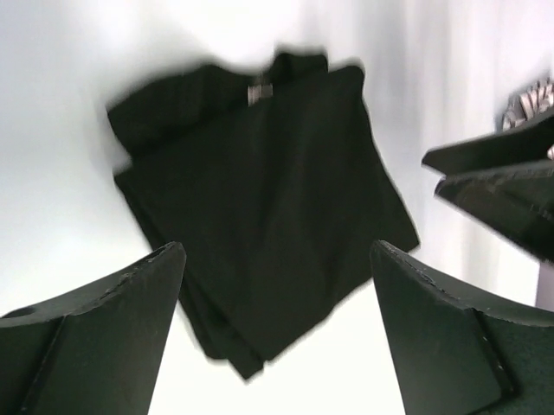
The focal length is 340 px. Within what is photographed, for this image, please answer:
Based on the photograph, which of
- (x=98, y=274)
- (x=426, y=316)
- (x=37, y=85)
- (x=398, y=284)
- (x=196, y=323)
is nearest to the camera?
(x=426, y=316)

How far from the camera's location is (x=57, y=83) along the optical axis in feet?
0.582

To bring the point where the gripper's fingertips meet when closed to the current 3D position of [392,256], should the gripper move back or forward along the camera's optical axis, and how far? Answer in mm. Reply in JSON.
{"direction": "back", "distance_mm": 23}

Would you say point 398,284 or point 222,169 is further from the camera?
point 222,169

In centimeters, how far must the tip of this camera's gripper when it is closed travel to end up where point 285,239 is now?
11.7

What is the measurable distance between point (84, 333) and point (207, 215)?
0.154 m

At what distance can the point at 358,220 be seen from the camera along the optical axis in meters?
0.307

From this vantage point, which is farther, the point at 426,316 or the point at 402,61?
the point at 402,61

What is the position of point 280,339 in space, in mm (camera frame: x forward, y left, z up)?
(281, -1, -109)

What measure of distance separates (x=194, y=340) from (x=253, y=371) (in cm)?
5.8

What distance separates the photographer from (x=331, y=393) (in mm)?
362

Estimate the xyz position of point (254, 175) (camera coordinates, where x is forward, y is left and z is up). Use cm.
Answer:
(24.2, 1.7, 2.3)

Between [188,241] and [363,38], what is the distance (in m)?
0.226

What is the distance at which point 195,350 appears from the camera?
0.256 metres

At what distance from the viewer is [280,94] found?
0.243 meters

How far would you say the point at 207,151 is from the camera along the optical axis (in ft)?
0.726

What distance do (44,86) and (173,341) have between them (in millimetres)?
178

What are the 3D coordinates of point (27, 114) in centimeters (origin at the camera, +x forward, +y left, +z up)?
(17.3, 12.7, 4.7)

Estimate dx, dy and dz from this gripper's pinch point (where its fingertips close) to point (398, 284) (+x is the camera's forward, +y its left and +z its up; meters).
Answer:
(-0.032, -0.044, -0.009)

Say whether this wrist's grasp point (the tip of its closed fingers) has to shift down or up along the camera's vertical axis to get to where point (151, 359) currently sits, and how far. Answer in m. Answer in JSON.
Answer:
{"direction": "down", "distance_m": 0.033}

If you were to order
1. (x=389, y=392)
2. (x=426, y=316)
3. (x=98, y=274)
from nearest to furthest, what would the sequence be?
1. (x=426, y=316)
2. (x=98, y=274)
3. (x=389, y=392)

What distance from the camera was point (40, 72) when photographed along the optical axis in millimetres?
173

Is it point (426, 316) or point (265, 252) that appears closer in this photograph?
point (426, 316)

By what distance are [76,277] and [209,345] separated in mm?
105

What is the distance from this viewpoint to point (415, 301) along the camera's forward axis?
102 mm

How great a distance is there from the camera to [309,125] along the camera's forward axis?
0.260m

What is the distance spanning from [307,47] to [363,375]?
1.149 ft
